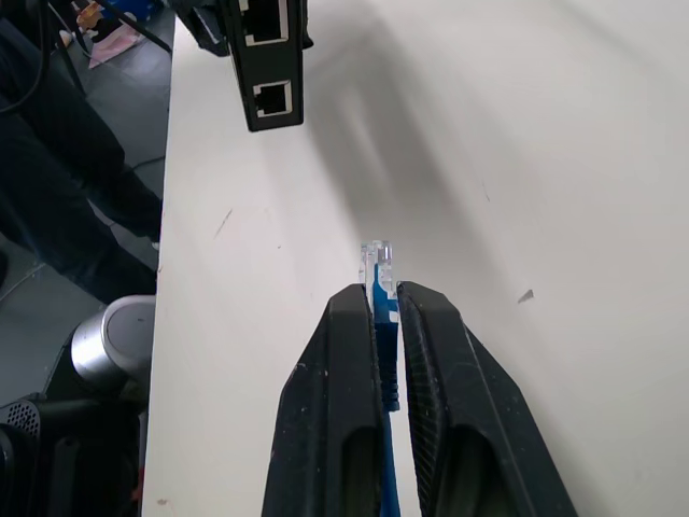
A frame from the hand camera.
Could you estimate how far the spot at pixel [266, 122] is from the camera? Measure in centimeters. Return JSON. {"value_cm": 15.5}
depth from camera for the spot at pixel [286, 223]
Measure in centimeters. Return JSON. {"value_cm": 22.3}
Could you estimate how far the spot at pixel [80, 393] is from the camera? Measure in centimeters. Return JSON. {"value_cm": 36.6}
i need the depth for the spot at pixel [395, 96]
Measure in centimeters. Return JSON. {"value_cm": 24.9}
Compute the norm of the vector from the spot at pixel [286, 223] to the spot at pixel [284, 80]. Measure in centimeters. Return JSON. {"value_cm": 9.1}
